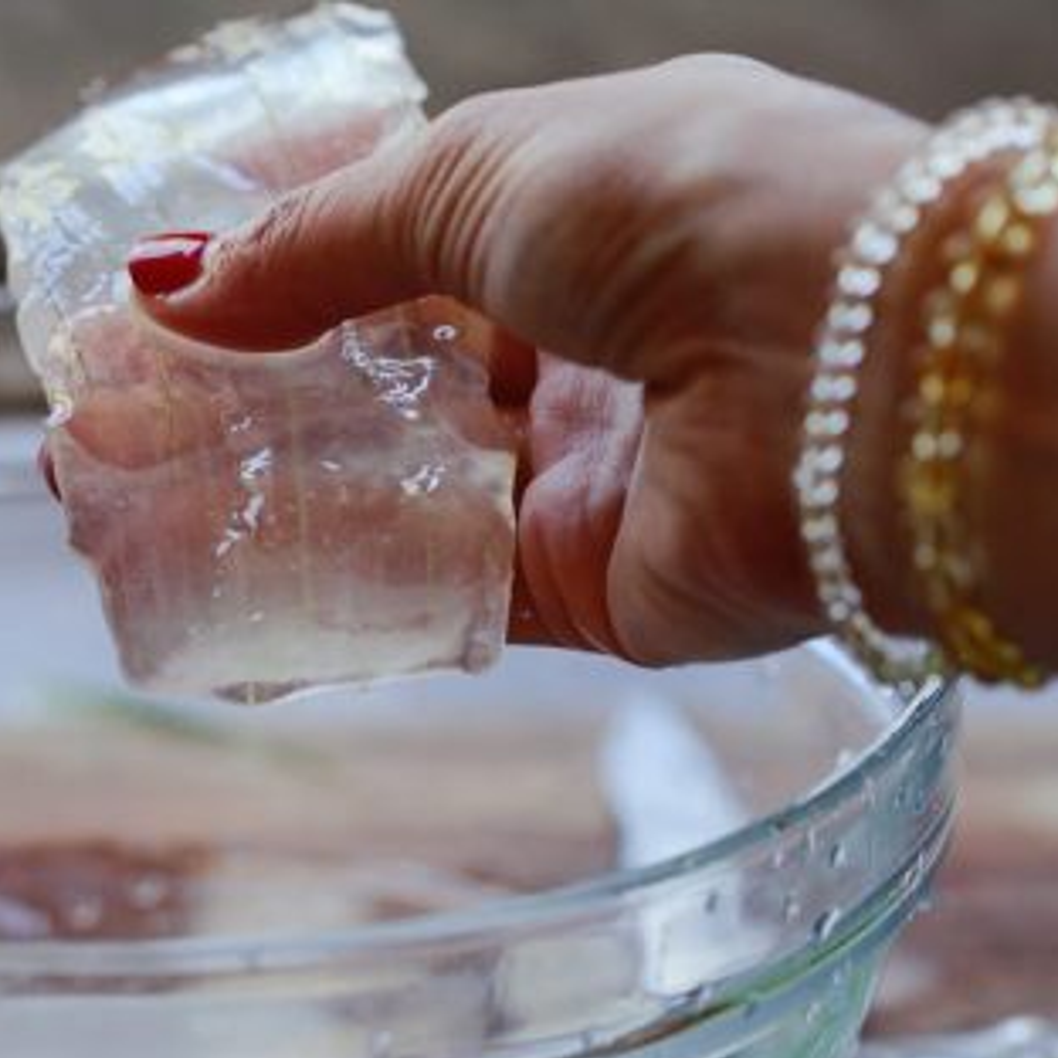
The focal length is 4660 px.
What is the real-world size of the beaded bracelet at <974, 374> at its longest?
It comes to about 6.4 cm.

